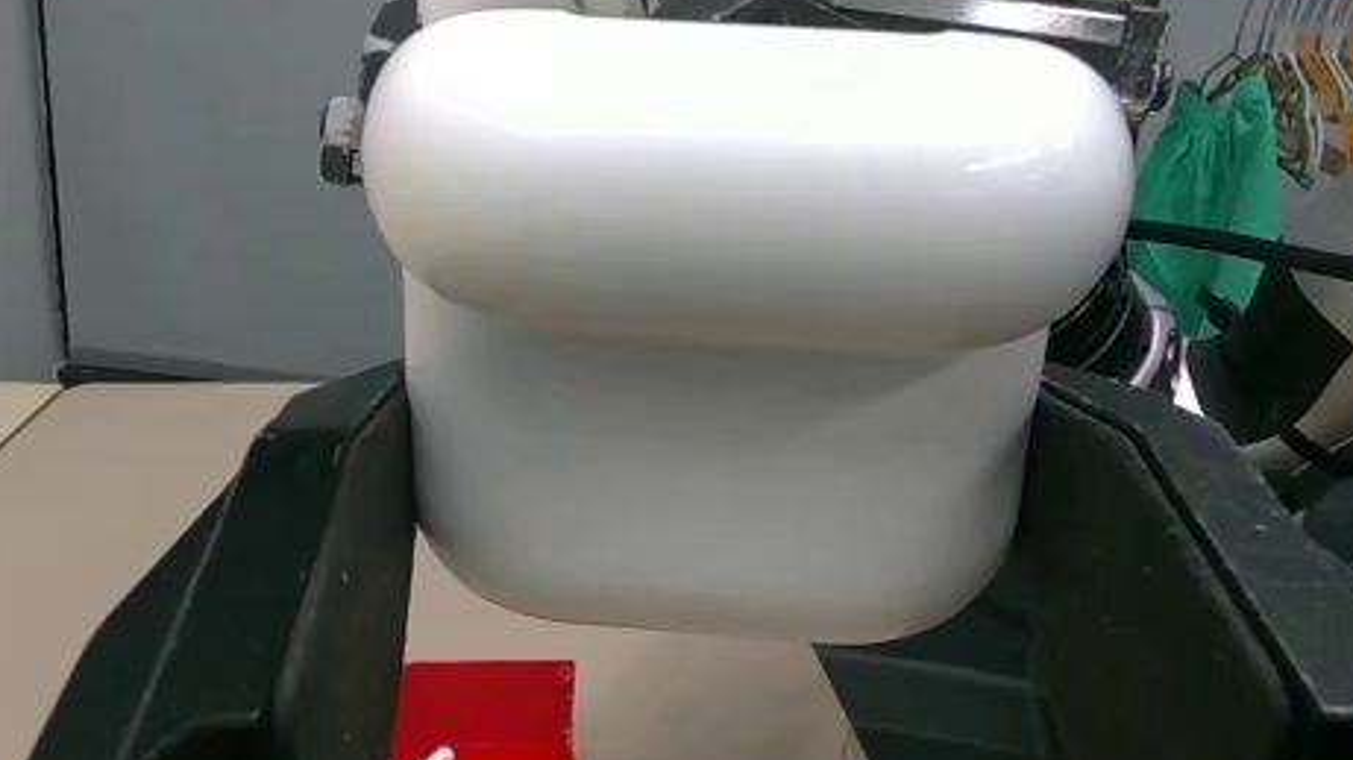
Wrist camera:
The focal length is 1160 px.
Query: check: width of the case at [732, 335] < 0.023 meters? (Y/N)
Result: N
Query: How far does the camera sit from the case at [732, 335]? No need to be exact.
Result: 8 centimeters
